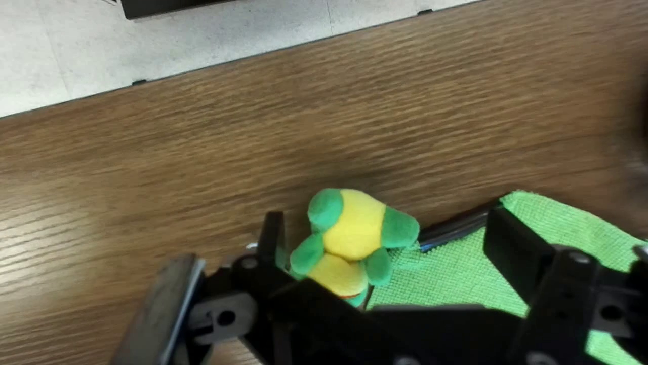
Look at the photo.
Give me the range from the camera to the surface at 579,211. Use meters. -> 0.206
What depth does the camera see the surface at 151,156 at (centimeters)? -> 18.8
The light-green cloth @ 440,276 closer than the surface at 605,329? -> No.
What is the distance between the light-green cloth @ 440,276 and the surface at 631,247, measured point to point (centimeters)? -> 10.6
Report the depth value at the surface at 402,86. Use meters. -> 0.187
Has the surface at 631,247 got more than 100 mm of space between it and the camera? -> Yes.
